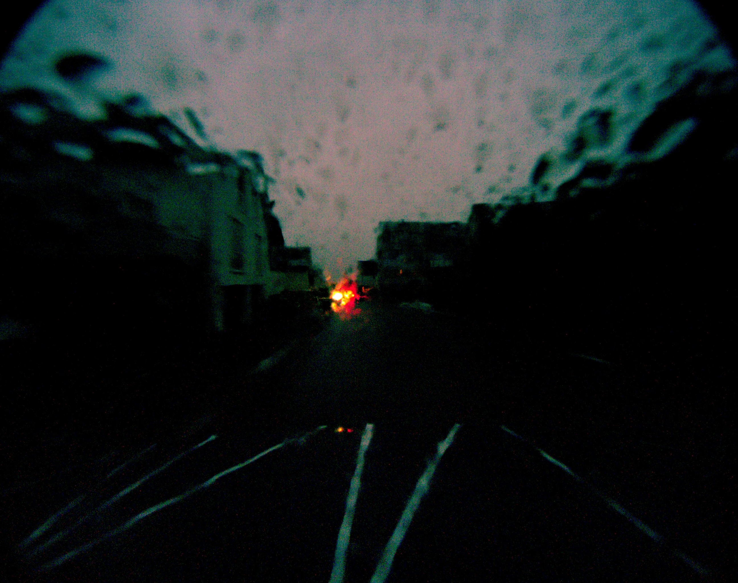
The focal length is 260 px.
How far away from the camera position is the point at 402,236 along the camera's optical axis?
4418cm

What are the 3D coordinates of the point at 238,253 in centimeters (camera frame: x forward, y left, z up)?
(1177, 601, 186)

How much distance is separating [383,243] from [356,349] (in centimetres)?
3747

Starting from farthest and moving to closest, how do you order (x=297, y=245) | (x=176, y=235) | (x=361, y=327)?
(x=297, y=245) > (x=361, y=327) > (x=176, y=235)

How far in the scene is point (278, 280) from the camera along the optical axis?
82.6 feet

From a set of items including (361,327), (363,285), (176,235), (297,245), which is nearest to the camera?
(176,235)

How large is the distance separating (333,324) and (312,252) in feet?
134

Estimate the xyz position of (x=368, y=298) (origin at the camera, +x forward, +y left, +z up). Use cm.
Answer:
(4078, 37, -65)

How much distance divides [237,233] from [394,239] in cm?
3481

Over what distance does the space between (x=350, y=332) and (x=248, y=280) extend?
19.7ft

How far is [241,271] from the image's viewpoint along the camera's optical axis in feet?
40.1

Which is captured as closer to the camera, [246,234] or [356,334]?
[356,334]

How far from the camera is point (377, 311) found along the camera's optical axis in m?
21.5

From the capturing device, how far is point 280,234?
81.9 feet

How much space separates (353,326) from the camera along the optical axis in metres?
12.8

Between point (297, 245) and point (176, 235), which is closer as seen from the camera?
point (176, 235)

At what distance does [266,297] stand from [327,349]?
10.6 meters

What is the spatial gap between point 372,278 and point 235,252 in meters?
60.1

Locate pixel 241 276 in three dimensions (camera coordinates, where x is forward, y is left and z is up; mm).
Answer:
(11809, 5895, 810)

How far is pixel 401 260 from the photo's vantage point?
44475 millimetres

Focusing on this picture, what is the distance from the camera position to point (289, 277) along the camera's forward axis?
157 ft

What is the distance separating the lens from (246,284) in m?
12.5

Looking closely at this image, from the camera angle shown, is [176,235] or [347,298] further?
[347,298]
